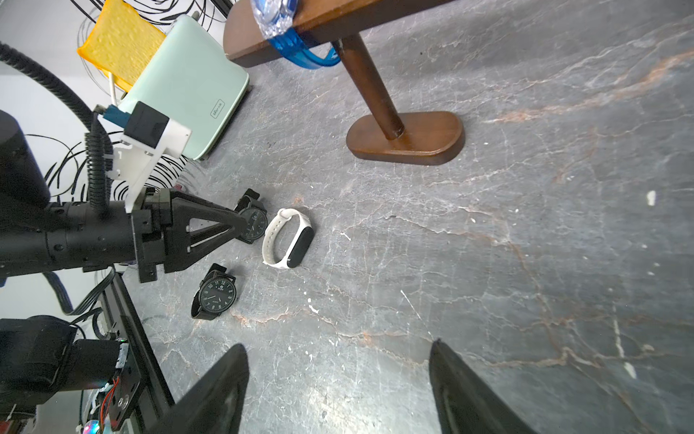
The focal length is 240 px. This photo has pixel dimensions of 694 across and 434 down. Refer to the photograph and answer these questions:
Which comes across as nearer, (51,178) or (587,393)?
(587,393)

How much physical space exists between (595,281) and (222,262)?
15.22 inches

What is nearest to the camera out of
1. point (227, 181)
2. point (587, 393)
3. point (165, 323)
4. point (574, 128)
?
point (587, 393)

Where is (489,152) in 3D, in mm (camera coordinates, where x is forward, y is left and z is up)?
(200, -123, 49)

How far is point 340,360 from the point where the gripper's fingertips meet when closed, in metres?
0.123

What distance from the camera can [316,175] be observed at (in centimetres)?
31.3

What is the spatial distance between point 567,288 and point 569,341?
0.091 ft

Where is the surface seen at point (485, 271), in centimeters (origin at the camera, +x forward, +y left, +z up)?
(16.9, -10.2, -3.6)

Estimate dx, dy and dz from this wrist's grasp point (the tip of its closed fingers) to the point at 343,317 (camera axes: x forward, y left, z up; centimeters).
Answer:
(12.0, -0.3, -3.3)

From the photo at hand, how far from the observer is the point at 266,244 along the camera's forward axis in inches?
11.65

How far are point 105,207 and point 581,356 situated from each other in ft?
1.148

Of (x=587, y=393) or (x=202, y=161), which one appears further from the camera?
(x=202, y=161)

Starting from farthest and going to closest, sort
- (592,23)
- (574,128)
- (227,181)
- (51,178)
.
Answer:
(51,178)
(227,181)
(592,23)
(574,128)

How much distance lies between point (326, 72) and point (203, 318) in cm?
38.3

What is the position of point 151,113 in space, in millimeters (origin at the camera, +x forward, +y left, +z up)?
(208, 162, 82)

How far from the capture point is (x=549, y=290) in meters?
0.147

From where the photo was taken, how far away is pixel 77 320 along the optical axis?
0.557m

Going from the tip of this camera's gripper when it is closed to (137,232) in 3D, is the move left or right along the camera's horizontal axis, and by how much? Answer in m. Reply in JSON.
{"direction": "left", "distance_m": 0.172}

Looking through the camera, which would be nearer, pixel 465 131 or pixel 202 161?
pixel 465 131

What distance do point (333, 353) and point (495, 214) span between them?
0.165m

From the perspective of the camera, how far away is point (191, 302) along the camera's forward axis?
361 mm

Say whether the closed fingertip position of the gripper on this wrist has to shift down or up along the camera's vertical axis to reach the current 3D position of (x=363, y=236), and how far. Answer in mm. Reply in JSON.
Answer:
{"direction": "up", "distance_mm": 32}

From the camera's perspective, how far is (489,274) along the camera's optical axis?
167 millimetres

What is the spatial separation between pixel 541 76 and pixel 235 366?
0.281 metres

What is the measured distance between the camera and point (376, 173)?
10.19 inches

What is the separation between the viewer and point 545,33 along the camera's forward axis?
213 mm

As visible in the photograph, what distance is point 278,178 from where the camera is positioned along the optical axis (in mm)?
359
